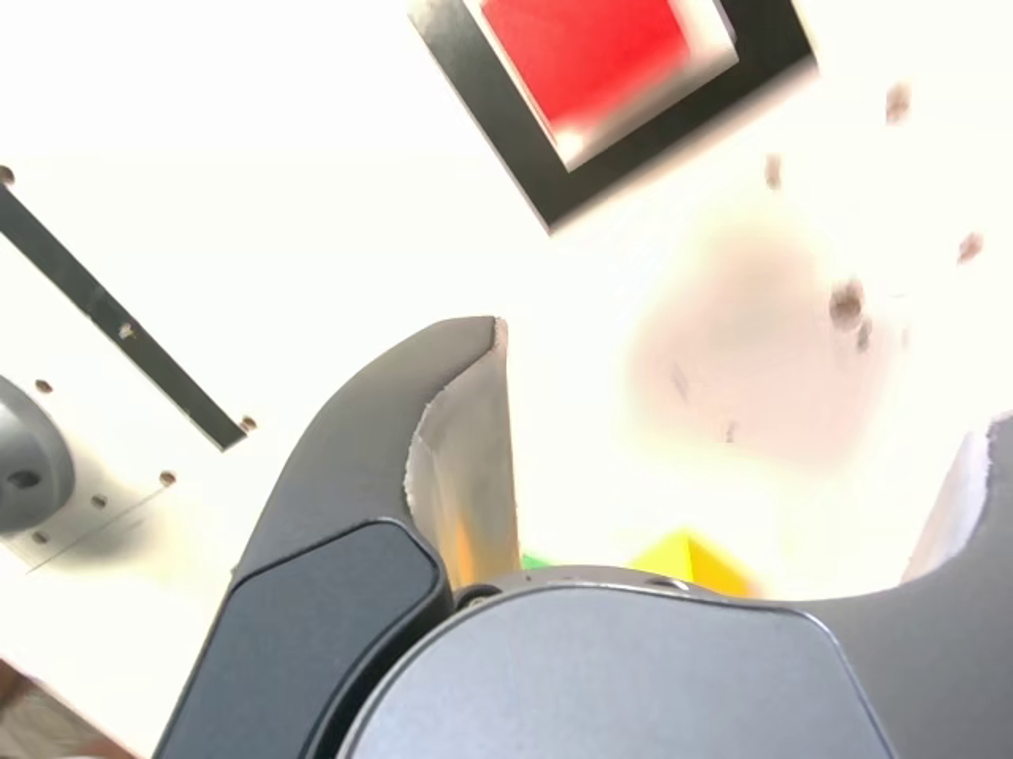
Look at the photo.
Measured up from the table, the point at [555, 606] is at 18 centimetres.
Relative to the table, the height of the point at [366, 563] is 17 centimetres.
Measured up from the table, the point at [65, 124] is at 0 centimetres.
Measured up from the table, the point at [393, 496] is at 16 centimetres.
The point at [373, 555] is 17 centimetres above the table.
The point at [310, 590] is 18 centimetres above the table.
